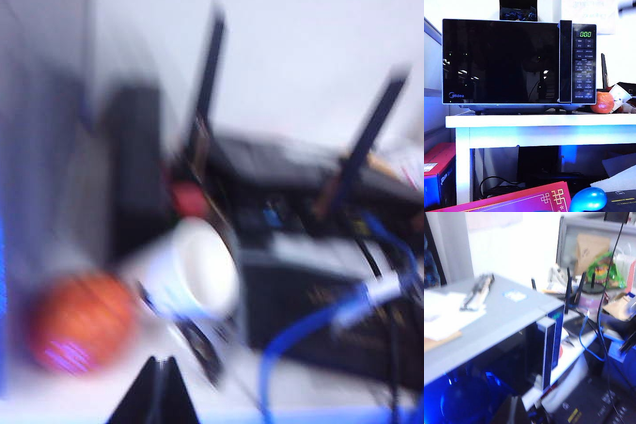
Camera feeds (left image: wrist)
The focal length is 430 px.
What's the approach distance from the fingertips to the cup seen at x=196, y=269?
19.7 cm
